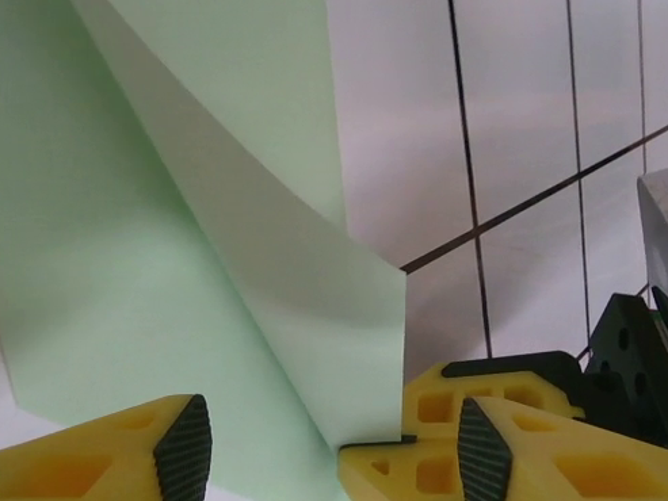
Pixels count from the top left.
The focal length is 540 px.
For point x=6, y=266 versus point x=665, y=52, the deeper object is point x=665, y=52.
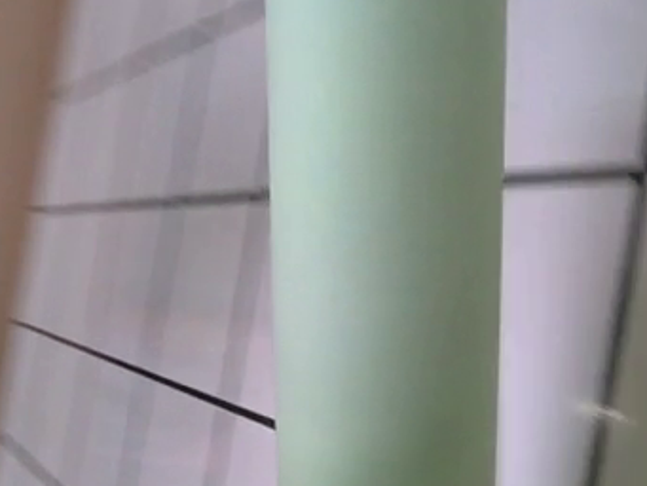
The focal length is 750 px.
For point x=570, y=382 versus point x=534, y=63, the deeper object is point x=534, y=63.
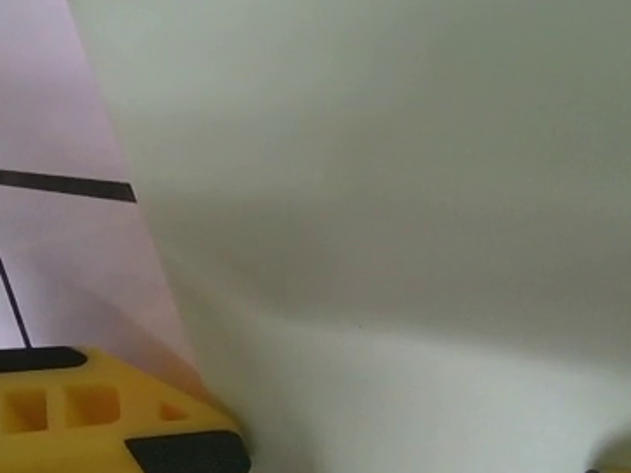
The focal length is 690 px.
For point x=506, y=289 versus point x=47, y=0, the deeper object is point x=47, y=0.
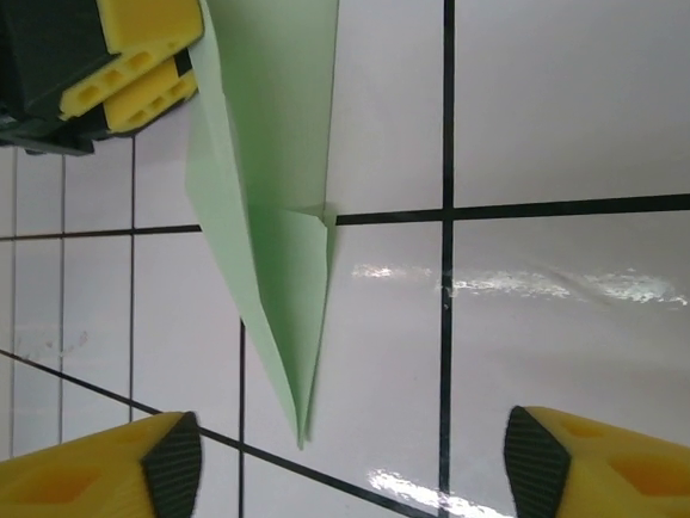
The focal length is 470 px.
For point x=189, y=62 versus point x=404, y=148, the deeper object is point x=189, y=62.
